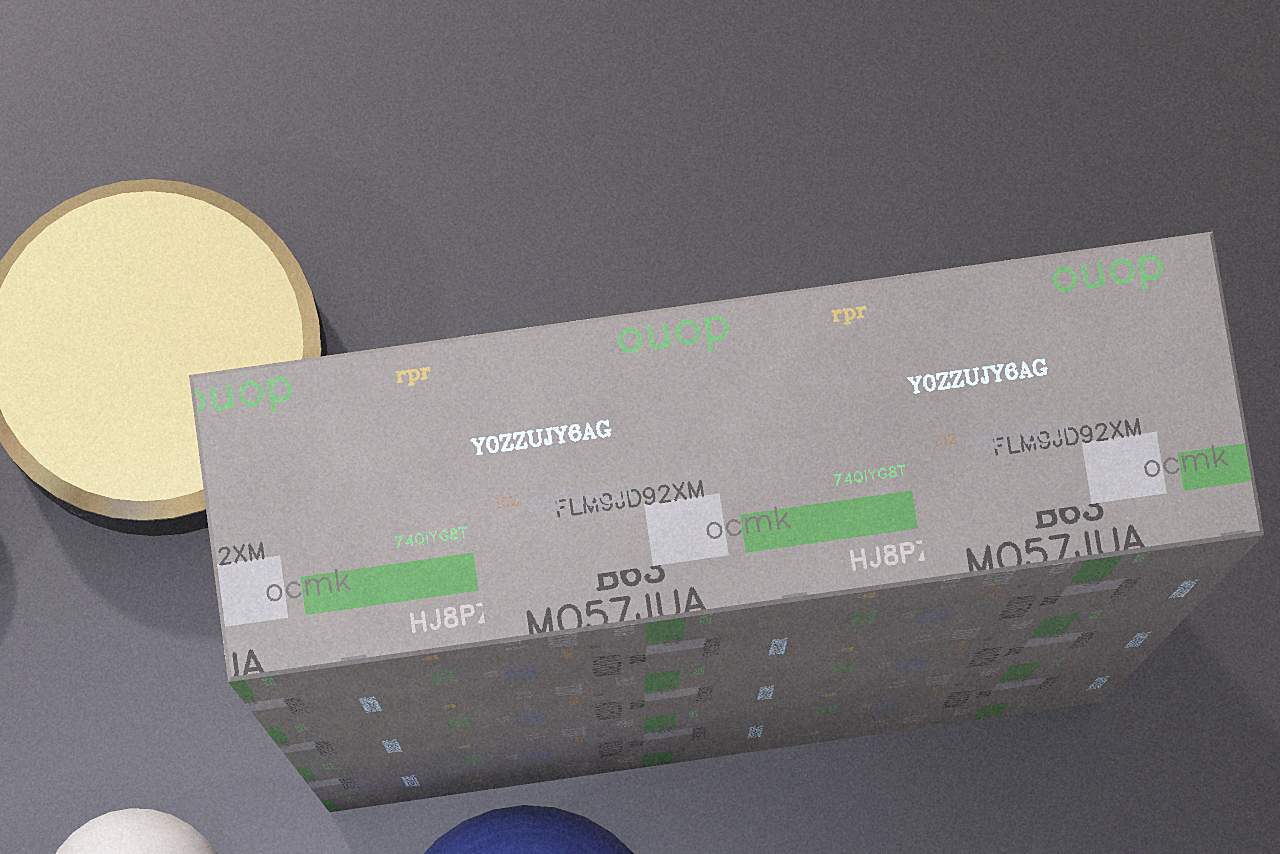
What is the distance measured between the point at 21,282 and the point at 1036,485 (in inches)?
13.59

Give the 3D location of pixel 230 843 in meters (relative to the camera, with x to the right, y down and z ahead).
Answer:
(-0.101, 0.103, 1.093)

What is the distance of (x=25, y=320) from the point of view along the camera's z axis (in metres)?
1.079

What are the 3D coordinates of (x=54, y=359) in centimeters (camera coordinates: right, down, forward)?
(-14.3, -1.6, 107.8)

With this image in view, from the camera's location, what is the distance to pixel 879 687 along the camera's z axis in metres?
0.990

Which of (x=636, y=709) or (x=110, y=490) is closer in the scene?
(x=636, y=709)

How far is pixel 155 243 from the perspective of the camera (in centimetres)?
108.3

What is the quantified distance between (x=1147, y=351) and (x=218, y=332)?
1.050 ft

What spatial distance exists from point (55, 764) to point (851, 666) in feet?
0.812

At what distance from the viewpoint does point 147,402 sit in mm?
1076

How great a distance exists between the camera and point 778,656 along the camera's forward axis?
2.962 ft

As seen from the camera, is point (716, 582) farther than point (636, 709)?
No

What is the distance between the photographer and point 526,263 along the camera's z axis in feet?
3.668

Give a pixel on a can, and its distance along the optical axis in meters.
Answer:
[135, 342], 1.079 meters

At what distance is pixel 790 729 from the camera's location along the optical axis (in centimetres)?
105.4

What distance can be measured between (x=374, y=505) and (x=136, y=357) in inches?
10.54

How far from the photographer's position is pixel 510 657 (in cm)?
84.1

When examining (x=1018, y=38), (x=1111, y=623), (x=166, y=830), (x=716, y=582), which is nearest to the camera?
(x=716, y=582)
